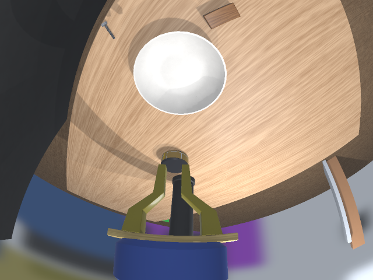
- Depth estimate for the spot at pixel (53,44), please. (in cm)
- 38.8 centimeters.
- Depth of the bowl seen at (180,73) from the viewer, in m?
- 0.272 meters.
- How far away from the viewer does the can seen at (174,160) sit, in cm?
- 43.2 centimeters.
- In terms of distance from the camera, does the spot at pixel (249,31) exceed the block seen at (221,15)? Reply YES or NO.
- YES.
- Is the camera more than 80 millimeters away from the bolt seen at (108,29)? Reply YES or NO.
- YES.
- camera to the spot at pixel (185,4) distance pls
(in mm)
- 177 millimeters.
